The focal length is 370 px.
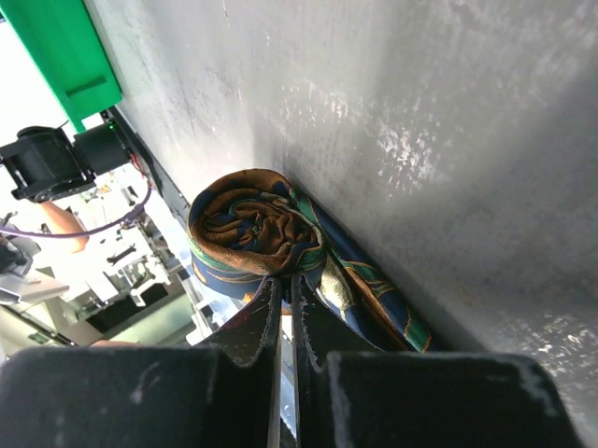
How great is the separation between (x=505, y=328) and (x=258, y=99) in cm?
10.9

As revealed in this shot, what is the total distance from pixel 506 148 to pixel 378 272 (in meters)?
0.068

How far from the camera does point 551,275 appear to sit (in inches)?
2.79

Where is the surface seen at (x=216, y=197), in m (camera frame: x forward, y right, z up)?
(0.153, -0.035, 0.012)

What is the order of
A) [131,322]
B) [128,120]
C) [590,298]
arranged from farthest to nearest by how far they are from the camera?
[131,322] > [128,120] > [590,298]

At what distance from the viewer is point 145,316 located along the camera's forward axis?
4220mm

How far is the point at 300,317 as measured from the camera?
9.6 cm

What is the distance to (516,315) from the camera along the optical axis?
0.274 feet

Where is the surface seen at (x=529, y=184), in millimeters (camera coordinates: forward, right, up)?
(65, 41, 8)

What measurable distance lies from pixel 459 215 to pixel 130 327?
15.361ft

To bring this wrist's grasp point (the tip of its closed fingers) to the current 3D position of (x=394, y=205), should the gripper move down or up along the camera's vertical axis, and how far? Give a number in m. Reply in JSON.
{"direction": "up", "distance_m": 0.026}

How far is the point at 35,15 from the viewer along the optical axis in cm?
30.6

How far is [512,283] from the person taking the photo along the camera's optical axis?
0.080 meters

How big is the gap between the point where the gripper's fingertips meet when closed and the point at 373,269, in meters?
0.038

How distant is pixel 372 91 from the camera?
0.086m

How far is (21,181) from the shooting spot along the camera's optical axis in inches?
17.37

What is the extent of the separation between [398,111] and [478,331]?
6.2cm

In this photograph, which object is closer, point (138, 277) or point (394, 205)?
point (394, 205)

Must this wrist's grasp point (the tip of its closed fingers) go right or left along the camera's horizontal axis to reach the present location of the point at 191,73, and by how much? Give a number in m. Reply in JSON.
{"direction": "left", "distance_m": 0.051}

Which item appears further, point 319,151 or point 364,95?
point 319,151

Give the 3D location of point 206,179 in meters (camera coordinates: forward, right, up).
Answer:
(0.274, -0.069, 0.036)

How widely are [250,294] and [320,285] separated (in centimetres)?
2.8

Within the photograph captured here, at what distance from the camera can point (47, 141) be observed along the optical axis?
1.479 ft

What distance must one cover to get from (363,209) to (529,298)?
0.051 meters

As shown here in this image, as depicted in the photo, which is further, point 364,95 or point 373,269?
point 373,269

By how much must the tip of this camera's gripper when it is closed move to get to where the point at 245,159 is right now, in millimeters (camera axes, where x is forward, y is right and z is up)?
(31, -23, 54)

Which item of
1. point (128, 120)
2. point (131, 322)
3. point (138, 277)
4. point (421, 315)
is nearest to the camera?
point (421, 315)
